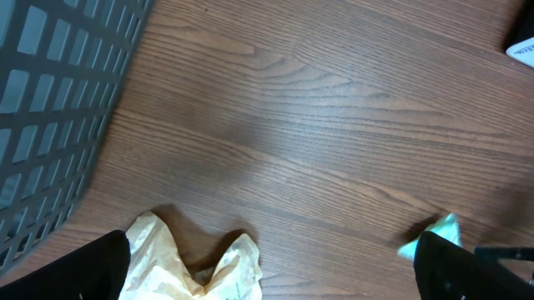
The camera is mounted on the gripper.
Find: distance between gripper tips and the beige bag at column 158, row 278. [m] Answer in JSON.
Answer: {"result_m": 0.275}
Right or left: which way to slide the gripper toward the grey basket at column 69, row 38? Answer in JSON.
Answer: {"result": "left"}
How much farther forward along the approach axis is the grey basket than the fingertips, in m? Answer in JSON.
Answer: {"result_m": 0.127}
